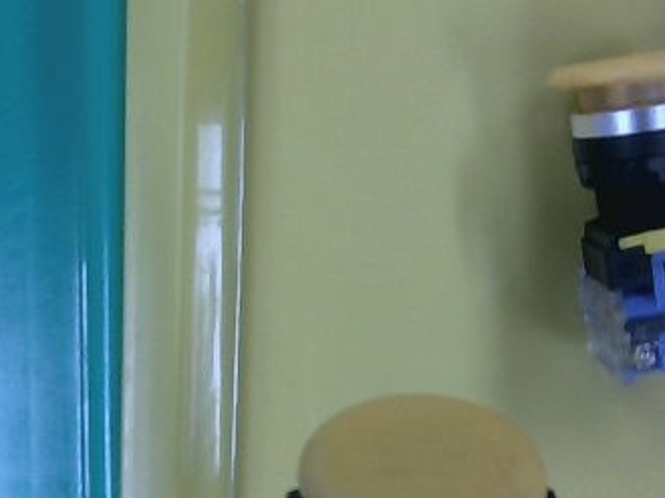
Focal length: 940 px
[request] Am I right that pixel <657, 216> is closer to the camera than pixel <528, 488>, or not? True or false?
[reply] false
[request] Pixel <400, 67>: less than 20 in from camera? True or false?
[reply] true
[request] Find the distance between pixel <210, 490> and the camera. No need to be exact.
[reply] approximately 10 in
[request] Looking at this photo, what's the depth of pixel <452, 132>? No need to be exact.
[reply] approximately 10 in
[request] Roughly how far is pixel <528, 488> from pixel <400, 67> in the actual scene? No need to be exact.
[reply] approximately 5 in
